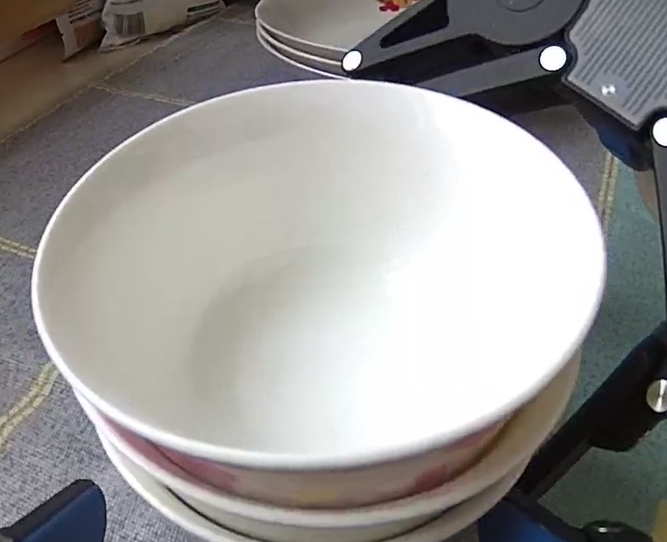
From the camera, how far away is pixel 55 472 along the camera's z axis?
0.176 m

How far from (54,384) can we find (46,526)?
0.367 feet

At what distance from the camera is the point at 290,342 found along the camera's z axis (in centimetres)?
14.7

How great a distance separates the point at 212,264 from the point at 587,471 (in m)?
0.126

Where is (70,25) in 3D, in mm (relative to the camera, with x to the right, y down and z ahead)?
(-192, -187, 432)

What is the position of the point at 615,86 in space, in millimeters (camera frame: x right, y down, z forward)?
(71, -48, 149)

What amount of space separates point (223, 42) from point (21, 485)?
0.363 m

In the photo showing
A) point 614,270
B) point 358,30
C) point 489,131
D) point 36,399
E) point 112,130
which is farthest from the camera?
point 358,30

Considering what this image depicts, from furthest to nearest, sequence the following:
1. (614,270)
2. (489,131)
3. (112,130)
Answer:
(112,130), (614,270), (489,131)

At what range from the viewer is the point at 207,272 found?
14.7 centimetres

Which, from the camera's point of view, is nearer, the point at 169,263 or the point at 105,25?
the point at 169,263

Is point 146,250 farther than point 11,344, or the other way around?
point 11,344

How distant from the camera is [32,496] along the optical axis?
16.9 cm

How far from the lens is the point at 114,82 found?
1.311ft

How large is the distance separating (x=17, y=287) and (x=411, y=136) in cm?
18.0

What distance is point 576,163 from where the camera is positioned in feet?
1.059

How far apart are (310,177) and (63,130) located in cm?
25.5

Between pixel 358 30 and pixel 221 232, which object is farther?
pixel 358 30

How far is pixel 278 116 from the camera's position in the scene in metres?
0.148

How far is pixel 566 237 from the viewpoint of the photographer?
0.379 ft

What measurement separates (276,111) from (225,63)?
0.293 m

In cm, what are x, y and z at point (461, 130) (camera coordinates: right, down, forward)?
(2.8, -3.1, 13.9)

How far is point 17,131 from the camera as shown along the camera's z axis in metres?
0.350
